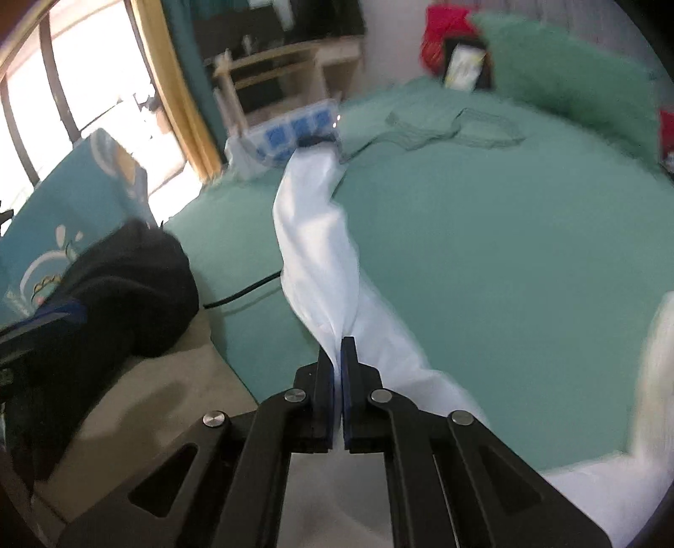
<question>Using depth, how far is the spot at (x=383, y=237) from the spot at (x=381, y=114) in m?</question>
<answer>It's about 0.446 metres.</answer>
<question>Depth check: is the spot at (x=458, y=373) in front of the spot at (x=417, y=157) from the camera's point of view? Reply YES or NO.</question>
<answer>YES.</answer>
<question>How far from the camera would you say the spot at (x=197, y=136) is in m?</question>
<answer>It's about 0.980 metres away.</answer>
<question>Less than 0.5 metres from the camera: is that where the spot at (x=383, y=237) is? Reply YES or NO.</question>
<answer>YES.</answer>
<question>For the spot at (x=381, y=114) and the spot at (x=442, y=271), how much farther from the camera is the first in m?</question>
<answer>The spot at (x=381, y=114) is 0.314 metres farther back.</answer>
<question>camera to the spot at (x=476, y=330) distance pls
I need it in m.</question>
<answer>Somewhere near 0.160 metres.</answer>
